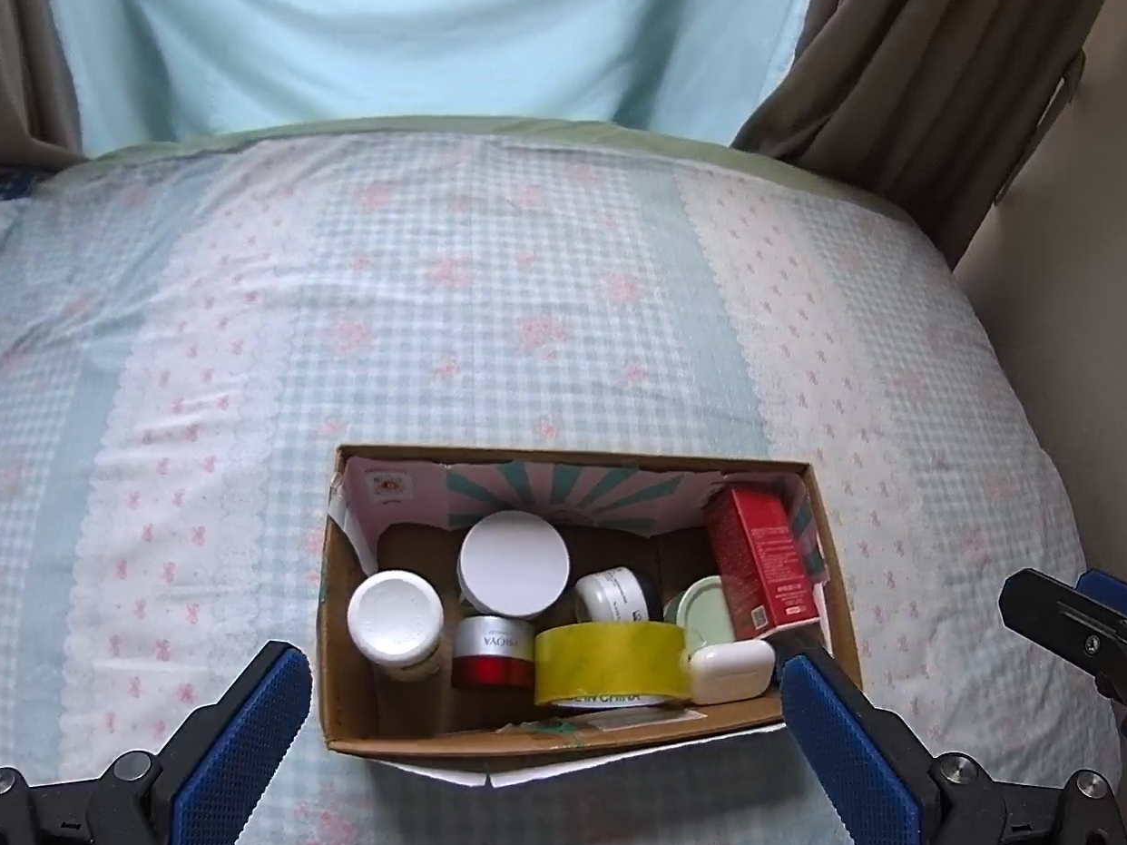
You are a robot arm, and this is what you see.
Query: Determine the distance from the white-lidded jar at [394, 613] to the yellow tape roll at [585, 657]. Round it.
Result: 0.11 meters
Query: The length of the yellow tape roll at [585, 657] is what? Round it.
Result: 0.09 meters
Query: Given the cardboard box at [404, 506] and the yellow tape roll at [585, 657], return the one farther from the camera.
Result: the cardboard box
